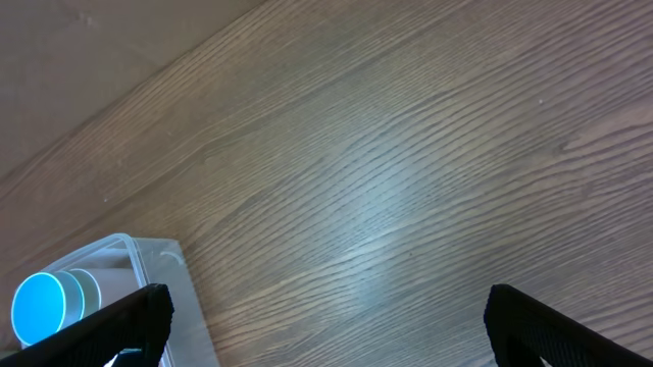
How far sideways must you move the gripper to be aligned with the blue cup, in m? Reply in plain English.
For the fingers to line up with the blue cup, the hand should shift 0.306 metres left.
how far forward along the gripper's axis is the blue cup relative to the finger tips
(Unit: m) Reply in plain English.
The approach depth from the fingertips to the blue cup is about 0.202 metres.
